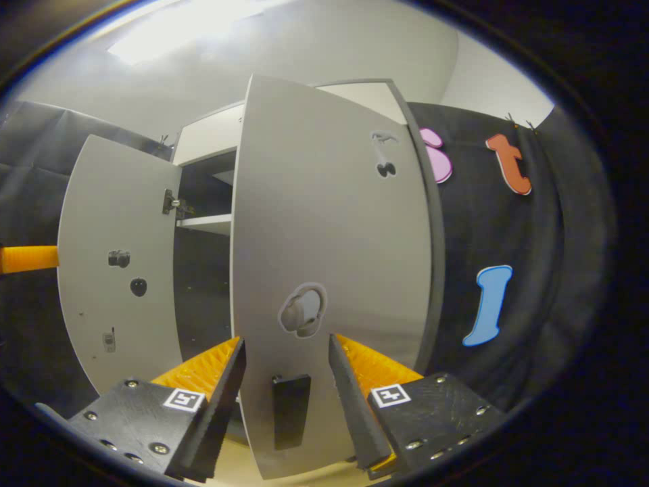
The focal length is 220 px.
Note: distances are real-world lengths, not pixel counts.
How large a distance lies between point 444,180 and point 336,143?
51.6 centimetres

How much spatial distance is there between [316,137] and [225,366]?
23.2 centimetres

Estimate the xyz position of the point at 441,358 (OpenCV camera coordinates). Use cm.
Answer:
(43.0, 43.4, 57.5)

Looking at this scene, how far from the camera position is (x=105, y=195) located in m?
0.215

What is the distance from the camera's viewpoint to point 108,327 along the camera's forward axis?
0.661ft

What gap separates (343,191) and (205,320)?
1.698 feet

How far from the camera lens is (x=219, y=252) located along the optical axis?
22.24 inches

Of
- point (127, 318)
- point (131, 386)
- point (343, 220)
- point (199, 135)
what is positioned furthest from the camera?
point (199, 135)

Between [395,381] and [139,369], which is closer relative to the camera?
[395,381]

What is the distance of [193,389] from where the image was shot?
6.7cm

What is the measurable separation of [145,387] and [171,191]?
0.459 m

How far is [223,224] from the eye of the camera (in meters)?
0.406

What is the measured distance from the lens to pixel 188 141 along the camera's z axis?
39.5cm

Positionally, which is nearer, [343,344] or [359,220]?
[343,344]

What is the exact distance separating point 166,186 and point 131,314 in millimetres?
311

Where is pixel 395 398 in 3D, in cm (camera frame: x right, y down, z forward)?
(3.5, 7.2, 6.7)

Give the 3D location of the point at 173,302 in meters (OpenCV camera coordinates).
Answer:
(-0.321, 0.146, 0.370)

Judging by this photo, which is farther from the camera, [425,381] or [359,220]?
[359,220]

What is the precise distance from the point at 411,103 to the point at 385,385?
0.877 metres

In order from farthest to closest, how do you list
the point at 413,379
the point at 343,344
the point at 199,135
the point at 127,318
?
the point at 199,135 > the point at 127,318 > the point at 343,344 > the point at 413,379

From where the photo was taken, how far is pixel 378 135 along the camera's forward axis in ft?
0.815

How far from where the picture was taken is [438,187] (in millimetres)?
575

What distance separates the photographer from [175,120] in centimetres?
91.9
